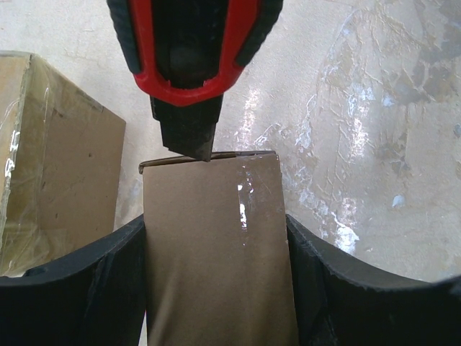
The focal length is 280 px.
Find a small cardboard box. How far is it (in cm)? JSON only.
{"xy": [220, 287], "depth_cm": 10.9}
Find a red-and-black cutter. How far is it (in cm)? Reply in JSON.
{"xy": [188, 50], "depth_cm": 6.5}
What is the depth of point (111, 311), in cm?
8.7
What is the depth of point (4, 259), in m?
0.13
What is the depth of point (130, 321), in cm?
10.4
